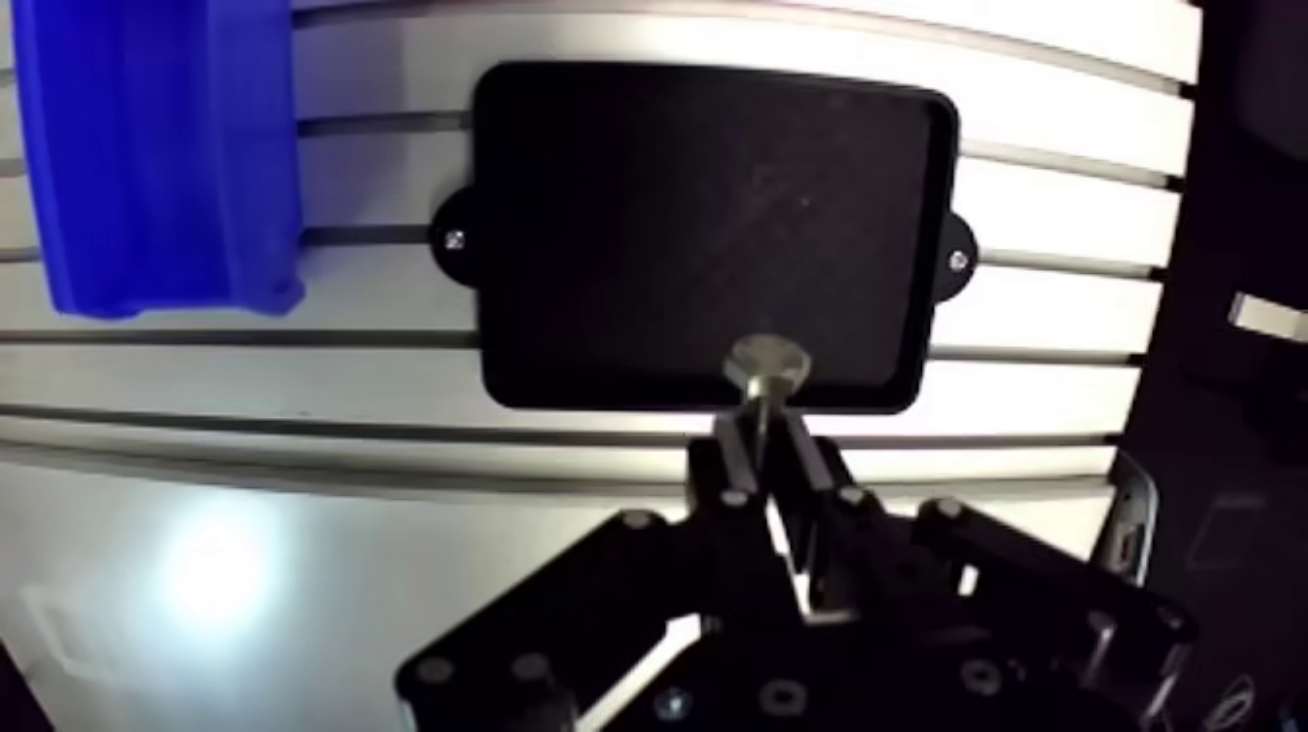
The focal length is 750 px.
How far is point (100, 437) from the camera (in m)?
0.36
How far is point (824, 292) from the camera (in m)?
0.32
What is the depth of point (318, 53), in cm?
28.2
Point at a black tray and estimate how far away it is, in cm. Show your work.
Position in the image: (701, 213)
Edge pixels: (700, 412), (705, 67)
Size in pixels = √((705 - 700)² + (412 - 67)²) = 345 px
True size ≈ 15.1 cm
Depth = focal length × true size / size in pixels = 750 × 15.1 / 345 = 32.8 cm
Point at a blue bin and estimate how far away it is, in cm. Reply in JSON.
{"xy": [164, 154], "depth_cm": 29.2}
